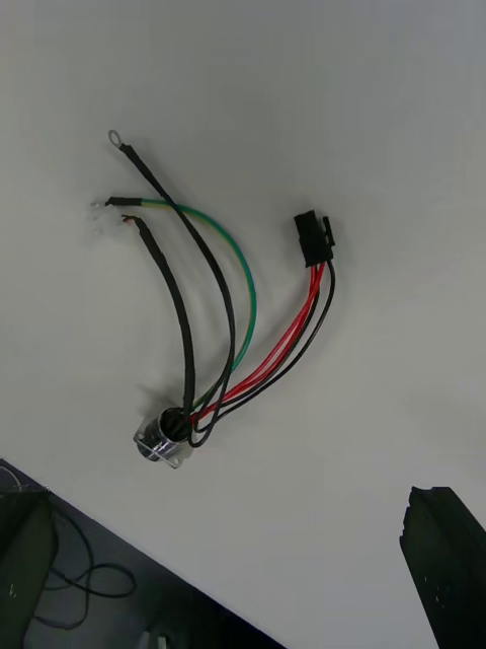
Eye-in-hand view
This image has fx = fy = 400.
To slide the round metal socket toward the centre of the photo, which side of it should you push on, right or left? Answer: left
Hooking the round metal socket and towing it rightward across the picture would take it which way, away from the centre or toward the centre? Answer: toward the centre
